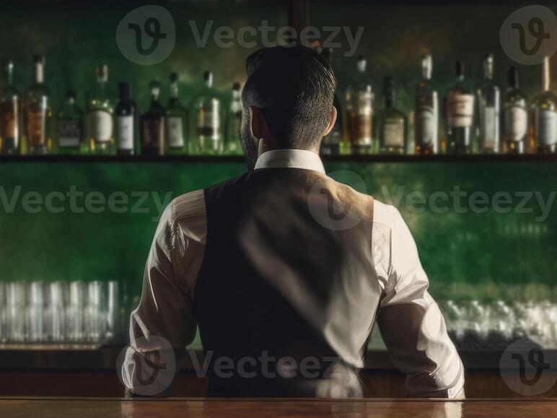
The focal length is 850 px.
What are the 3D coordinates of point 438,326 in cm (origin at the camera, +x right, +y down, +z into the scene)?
(27, 20, 142)

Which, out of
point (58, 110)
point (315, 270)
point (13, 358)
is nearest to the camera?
point (315, 270)

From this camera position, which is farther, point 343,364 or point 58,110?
point 58,110

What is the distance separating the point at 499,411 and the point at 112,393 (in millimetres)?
1868

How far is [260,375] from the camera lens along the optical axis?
4.47 feet

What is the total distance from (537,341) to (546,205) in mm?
746

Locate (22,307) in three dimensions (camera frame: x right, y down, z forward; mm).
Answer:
(-818, 316, 2726)

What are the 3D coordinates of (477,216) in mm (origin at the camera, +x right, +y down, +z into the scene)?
(754, 30, 3198)

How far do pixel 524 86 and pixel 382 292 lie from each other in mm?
1962

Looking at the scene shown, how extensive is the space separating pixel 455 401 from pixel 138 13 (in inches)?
95.1

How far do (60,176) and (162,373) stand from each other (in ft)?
6.30

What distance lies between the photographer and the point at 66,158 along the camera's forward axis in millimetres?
2827

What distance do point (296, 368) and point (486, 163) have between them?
6.53ft

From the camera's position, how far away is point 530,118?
3019mm

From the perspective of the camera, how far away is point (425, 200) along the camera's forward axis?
10.5 ft

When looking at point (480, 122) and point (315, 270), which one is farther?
point (480, 122)

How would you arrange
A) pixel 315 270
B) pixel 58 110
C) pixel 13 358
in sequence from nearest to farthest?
pixel 315 270 → pixel 13 358 → pixel 58 110

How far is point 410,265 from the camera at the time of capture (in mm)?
1422

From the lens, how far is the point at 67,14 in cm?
317

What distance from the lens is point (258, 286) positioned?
1381 millimetres

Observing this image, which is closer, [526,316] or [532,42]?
[526,316]

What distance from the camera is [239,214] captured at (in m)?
1.41

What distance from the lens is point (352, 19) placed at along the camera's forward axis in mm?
3148
